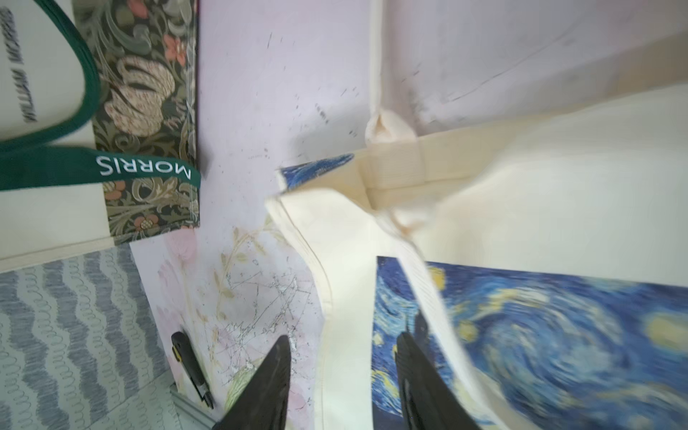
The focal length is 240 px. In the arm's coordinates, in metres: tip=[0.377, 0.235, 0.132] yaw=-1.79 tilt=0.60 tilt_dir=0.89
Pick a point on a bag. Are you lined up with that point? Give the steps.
Bag: at (500, 239)
Spot straight below the gripper: (418, 251)
Offset right in the image ≈ 0.052 m
Offset up in the image ≈ 0.024 m
Image right, in the arm's axes = (cos(yaw), sin(yaw)) = (cos(-1.79), sin(-1.79)) = (-0.217, -0.976)
Image up, in the arm's axes = (-sin(yaw), cos(yaw)) = (0.976, -0.217)
Move = offset right · image right + offset up · image up = 0.052 · (-0.217, -0.976) + 0.024 · (0.976, -0.217) = (0.012, -0.056) m
Goal = tip + move = (0.377, 0.235) + (0.012, -0.056) = (0.389, 0.179) m
Distance to move = √(0.012² + (-0.056)²) = 0.057 m
Lined up (within 0.02 m)? 0.057 ≥ 0.02, so no
